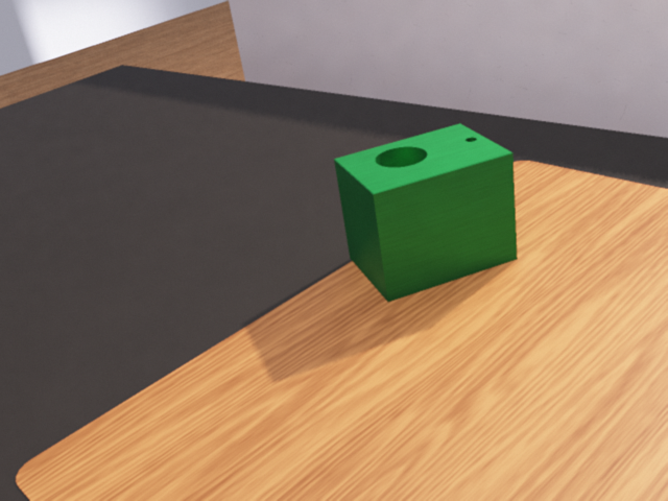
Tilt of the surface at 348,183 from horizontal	90 degrees
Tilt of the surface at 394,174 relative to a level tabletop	0 degrees
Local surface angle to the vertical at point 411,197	0 degrees
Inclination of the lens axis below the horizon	28 degrees
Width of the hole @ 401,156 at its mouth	0.035m
